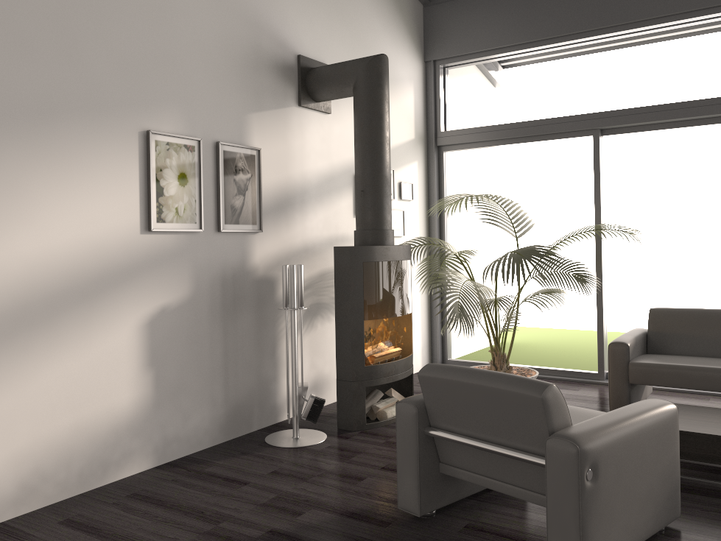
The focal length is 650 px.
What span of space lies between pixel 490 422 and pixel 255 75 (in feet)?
9.55

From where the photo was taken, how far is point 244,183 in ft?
14.2

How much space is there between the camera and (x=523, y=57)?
7.72 m

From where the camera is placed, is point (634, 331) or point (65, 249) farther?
point (634, 331)

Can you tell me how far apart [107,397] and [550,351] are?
521 cm

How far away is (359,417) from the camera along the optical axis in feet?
14.5

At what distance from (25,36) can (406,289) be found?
2.83 meters

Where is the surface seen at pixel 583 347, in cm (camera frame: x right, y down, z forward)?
(259, 89, 759)

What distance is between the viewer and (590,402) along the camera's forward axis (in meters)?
5.03

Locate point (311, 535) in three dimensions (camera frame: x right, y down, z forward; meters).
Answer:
(-0.21, 1.14, 2.86)

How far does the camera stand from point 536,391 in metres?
2.46

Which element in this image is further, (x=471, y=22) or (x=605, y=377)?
(x=471, y=22)

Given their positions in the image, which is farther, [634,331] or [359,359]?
[634,331]

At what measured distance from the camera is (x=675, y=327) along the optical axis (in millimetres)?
4904

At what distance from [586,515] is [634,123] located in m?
4.02

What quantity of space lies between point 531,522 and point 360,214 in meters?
2.40

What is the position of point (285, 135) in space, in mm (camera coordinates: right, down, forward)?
(-546, -985, 4707)

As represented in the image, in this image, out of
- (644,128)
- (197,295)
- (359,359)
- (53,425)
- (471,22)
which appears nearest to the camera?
(53,425)

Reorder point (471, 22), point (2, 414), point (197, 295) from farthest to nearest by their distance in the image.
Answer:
point (471, 22) → point (197, 295) → point (2, 414)

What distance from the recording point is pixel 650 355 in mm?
4707

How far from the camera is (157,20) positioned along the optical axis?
376cm

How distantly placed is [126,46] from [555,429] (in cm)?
296

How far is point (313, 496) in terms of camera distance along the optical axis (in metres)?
3.30
